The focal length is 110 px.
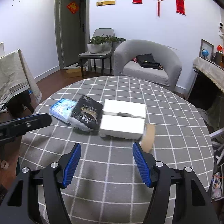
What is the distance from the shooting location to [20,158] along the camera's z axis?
13.3 cm

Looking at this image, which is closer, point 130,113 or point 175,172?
point 175,172

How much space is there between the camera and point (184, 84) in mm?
1351

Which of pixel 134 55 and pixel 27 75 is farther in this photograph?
pixel 134 55

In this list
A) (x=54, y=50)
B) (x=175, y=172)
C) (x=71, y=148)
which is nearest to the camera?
(x=175, y=172)

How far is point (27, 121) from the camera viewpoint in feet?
0.33

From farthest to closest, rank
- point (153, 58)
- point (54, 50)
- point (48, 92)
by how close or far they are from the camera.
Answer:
point (54, 50) > point (48, 92) > point (153, 58)

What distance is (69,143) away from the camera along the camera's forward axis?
178 mm

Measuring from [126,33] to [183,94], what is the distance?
129.1 cm

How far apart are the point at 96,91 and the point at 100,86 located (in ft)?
0.11

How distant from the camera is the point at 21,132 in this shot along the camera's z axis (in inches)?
3.39

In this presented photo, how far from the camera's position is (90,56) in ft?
4.03

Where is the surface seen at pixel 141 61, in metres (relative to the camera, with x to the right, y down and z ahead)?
(0.341, -0.577, 1.087)

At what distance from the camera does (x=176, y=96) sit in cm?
32.5

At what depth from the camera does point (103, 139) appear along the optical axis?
190mm

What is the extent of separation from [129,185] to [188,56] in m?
1.72

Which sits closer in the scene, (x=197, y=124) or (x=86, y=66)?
(x=197, y=124)

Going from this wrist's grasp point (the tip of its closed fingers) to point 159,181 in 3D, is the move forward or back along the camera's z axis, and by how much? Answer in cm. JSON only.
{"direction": "back", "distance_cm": 7.3}

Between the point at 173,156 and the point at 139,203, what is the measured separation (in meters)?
0.11

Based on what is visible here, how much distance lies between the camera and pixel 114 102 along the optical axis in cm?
19.3

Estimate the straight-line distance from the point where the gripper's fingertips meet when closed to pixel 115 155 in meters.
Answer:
0.05

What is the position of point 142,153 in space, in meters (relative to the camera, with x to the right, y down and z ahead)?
(0.030, 0.040, 0.092)

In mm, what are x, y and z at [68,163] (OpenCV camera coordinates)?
(-34, 41, 73)

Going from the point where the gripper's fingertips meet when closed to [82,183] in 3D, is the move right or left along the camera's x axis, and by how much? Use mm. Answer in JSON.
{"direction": "left", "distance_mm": 38}

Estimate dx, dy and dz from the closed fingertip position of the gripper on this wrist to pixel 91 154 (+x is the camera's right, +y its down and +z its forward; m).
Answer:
(-0.029, 0.030, 0.037)

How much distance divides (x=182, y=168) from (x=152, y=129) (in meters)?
0.10

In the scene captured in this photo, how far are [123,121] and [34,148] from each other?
0.18 metres
